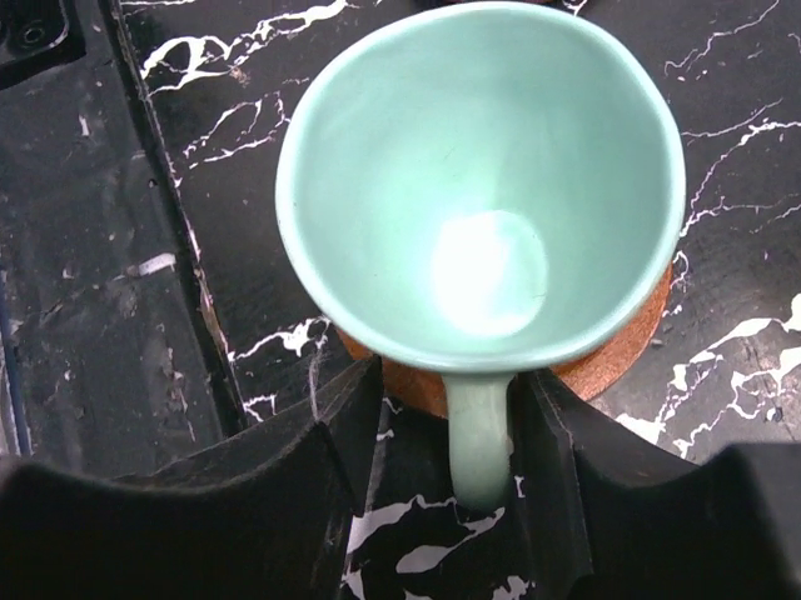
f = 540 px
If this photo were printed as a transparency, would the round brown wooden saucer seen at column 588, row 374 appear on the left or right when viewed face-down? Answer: Left
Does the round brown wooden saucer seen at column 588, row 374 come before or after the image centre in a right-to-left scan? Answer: Before
